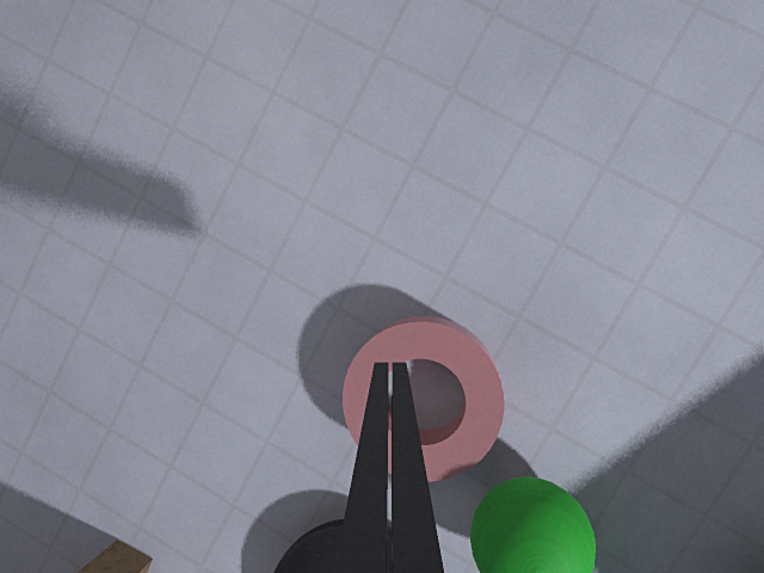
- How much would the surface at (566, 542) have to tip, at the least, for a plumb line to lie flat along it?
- 54 degrees.
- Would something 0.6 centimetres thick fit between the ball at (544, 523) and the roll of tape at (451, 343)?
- Yes.
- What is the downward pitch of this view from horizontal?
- 81 degrees.
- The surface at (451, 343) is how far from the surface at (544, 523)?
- 6.6 centimetres.
